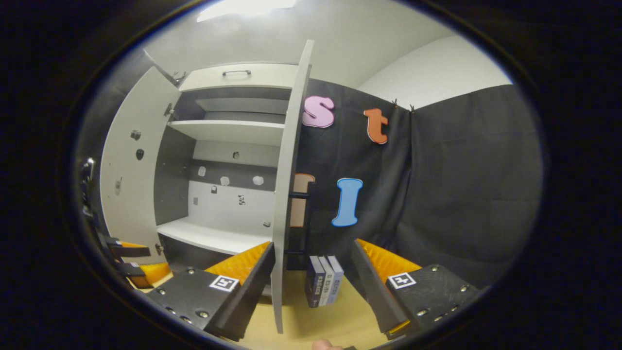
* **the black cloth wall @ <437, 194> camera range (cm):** 66.7
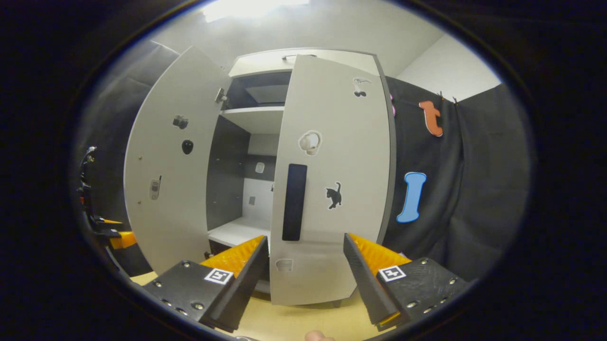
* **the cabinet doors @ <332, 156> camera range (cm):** 30.5
